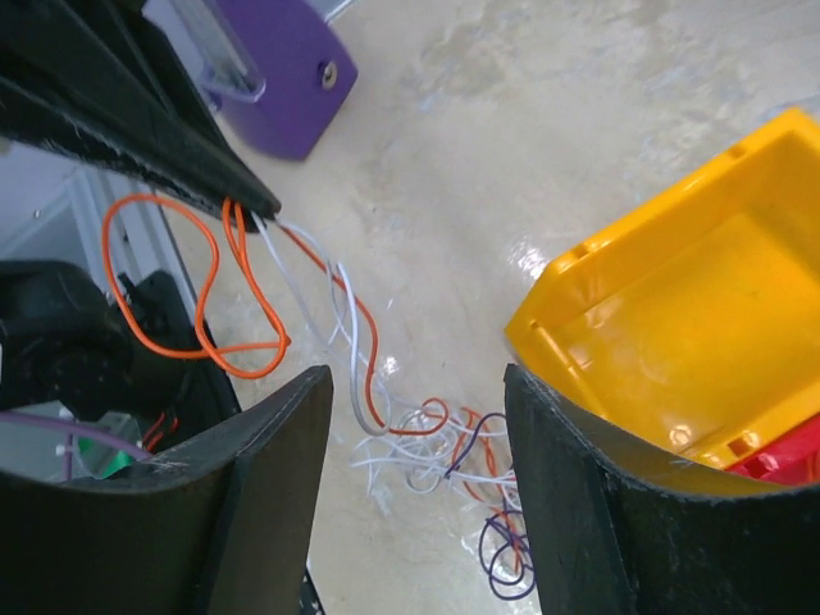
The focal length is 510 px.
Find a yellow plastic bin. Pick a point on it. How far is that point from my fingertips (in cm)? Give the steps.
Where the fingertips would meet: pixel (415, 376), depth: about 14.9 cm
Yellow plastic bin: pixel (673, 323), depth: about 30.3 cm
Ahead = object depth - fingertip depth = 30.3 - 14.9 = 15.4 cm
Right of the fingertips: about 15.4 cm
Down from the fingertips: about -1.3 cm
Straight-line distance = sqrt(ahead^2 + right^2 + down^2) = sqrt(15.4^2 + 15.4^2 + (-1.3)^2) = 21.8 cm
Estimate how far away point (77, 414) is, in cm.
32.1
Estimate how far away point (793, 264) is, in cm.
29.0
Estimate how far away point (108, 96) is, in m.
0.130
